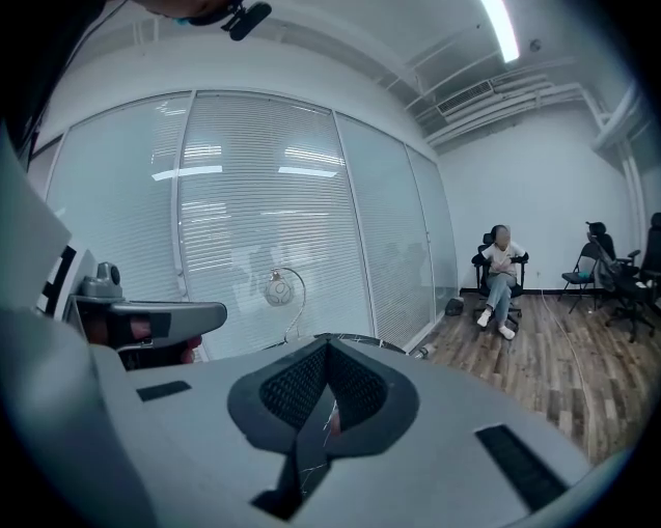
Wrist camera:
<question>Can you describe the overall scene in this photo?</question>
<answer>This is a wide fisheye view of a room with white walls, wood-look flooring and a row of glass panels with blinds. Someone in a light top and blue trousers is seated on the right, near some empty black chairs. Grey and black equipment fills the foreground, and pipes run along the ceiling.</answer>
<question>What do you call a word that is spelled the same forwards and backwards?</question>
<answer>A word that reads the same in both directions is called a palindrome.</answer>
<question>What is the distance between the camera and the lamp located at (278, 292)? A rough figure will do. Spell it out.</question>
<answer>Twenty-four inches</answer>
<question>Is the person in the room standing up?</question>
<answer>No, they're sitting.</answer>
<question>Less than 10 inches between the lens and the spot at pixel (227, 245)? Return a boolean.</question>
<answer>False</answer>
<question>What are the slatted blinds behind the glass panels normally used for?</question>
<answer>Blocking light and giving privacy.</answer>
